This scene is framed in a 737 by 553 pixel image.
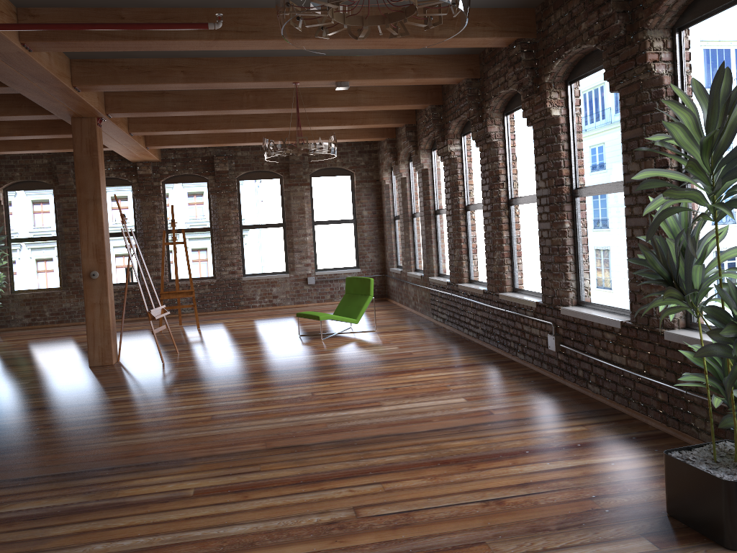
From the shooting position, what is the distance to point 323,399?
5697mm

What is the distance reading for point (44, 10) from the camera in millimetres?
5033

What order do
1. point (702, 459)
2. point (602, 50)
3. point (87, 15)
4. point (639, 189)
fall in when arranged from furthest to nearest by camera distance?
point (87, 15) → point (602, 50) → point (702, 459) → point (639, 189)

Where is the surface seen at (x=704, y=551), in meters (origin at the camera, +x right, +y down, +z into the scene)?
(1.46, 1.32, 2.76)

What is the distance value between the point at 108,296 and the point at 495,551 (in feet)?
20.9

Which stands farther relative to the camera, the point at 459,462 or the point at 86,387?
the point at 86,387

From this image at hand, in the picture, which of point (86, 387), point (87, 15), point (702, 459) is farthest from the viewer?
point (86, 387)

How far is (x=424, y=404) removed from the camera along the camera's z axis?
5.34 meters

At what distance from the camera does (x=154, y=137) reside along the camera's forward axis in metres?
10.8

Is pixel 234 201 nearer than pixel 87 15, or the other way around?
pixel 87 15

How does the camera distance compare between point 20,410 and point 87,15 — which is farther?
point 20,410

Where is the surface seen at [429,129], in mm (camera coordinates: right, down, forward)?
(847, -1640, 8880)

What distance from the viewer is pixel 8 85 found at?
6127mm

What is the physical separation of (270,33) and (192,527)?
3.83 m

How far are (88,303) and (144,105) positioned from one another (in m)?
2.55

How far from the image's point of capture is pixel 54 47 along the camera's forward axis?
17.1 ft

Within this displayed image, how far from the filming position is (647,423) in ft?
14.7

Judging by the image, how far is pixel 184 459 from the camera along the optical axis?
4.34 meters

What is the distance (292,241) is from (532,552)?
1066 centimetres

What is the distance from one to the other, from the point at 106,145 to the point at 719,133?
30.9 ft

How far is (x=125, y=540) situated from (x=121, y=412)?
8.62 feet

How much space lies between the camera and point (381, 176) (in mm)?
13106

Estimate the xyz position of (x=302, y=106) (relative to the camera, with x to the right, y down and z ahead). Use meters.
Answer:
(-0.86, -1.83, 8.31)
